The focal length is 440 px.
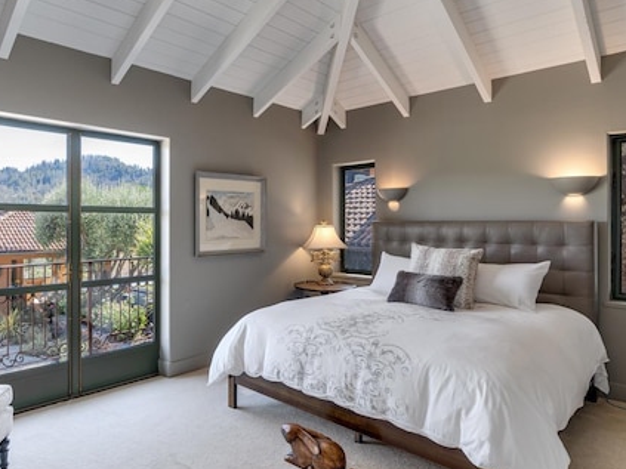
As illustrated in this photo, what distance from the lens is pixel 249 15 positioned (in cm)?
336

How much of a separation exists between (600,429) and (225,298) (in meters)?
3.08

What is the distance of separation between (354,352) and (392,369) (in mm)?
253

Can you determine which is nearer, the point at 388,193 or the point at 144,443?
the point at 144,443

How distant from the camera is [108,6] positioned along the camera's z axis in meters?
2.92

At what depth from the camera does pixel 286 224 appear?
5007mm

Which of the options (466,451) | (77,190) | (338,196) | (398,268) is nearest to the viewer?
(466,451)

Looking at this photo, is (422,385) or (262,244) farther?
(262,244)

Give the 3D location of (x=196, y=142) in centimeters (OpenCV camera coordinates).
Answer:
(-111, -87, 403)

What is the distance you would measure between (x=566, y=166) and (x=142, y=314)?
12.6 ft

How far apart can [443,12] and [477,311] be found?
2179 mm

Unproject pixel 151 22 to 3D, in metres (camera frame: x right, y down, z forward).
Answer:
(-1.13, -1.48, 2.94)

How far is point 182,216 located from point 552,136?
10.7 ft

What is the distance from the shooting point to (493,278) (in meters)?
3.66

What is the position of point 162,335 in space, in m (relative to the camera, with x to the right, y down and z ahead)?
(-1.40, 0.93, 3.95)

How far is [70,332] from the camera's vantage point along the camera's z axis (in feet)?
11.0

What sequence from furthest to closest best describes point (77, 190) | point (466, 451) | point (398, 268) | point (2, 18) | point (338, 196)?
point (338, 196), point (398, 268), point (77, 190), point (2, 18), point (466, 451)

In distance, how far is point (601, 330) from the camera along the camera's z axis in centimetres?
380

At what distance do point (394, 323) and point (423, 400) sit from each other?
0.63 m

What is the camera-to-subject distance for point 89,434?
2763 millimetres

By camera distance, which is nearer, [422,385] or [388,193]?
[422,385]

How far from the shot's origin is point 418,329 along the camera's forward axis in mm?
2747

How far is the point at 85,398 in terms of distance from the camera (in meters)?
3.33
